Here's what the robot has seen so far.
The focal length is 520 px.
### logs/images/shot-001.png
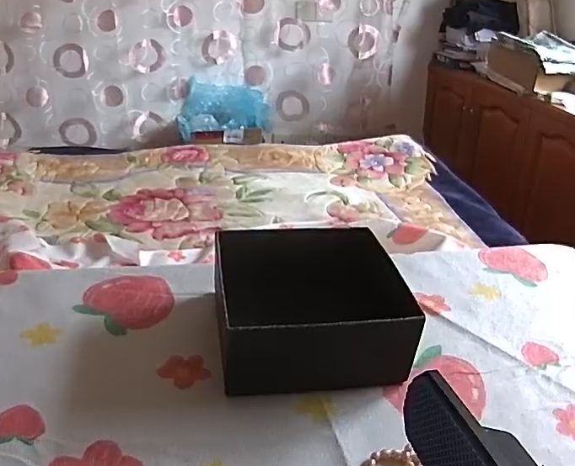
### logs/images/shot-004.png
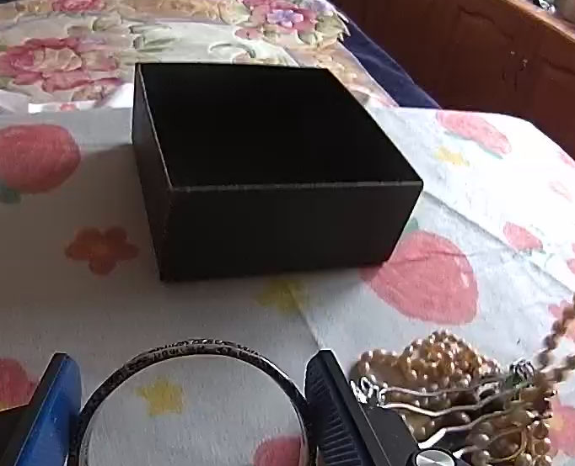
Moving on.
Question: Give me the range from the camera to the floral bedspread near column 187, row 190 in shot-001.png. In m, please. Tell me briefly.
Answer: About 1.33 m.

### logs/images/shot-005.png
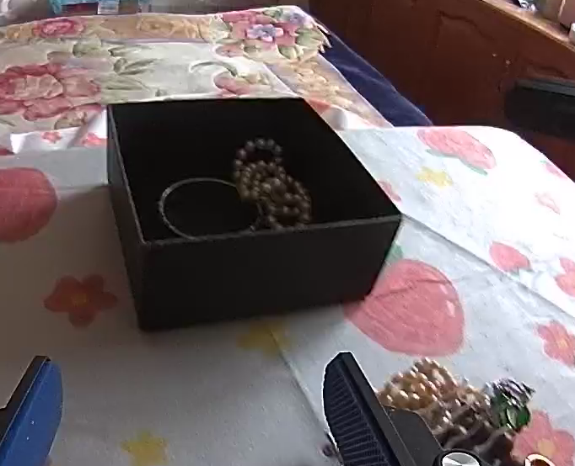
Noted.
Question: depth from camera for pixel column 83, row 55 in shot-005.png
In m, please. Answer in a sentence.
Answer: That's 1.12 m.

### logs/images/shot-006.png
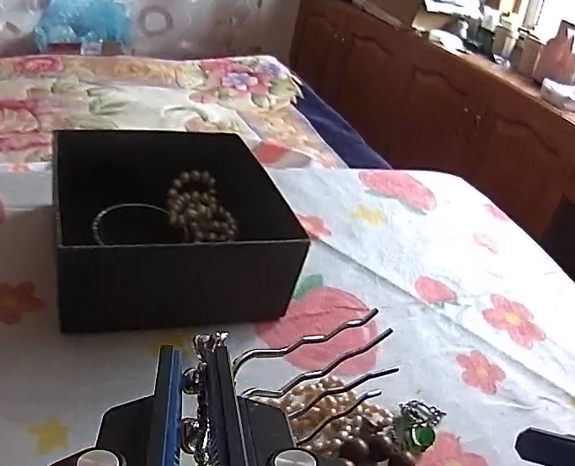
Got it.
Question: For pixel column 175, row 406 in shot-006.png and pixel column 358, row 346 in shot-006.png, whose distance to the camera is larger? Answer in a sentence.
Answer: That would be pixel column 358, row 346 in shot-006.png.

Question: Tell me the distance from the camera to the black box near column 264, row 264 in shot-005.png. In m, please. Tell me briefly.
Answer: Roughly 0.23 m from the viewpoint.

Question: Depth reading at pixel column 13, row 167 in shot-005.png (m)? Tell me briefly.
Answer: About 0.31 m.

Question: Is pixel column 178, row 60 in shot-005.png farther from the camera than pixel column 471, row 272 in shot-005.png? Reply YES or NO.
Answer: YES

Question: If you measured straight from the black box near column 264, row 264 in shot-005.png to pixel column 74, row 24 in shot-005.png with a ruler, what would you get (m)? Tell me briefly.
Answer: Approximately 1.28 m.

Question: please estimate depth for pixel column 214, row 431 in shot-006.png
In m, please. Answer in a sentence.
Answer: I'd estimate 0.09 m.

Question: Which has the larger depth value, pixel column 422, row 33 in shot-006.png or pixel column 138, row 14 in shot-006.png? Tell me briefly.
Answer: Probably pixel column 138, row 14 in shot-006.png.

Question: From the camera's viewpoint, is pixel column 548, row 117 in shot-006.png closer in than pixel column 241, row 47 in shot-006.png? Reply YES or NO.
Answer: YES

